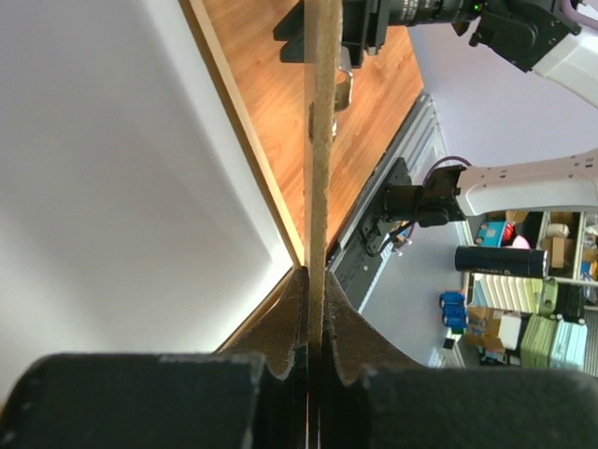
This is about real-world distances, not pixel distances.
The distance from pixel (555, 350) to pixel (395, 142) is 377 centimeters.
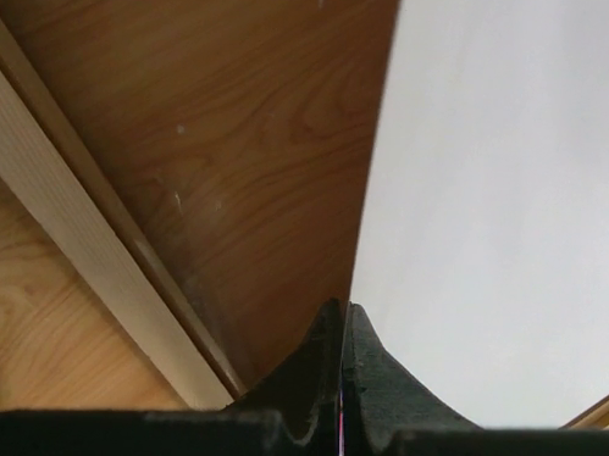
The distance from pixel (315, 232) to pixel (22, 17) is 12 centimeters.
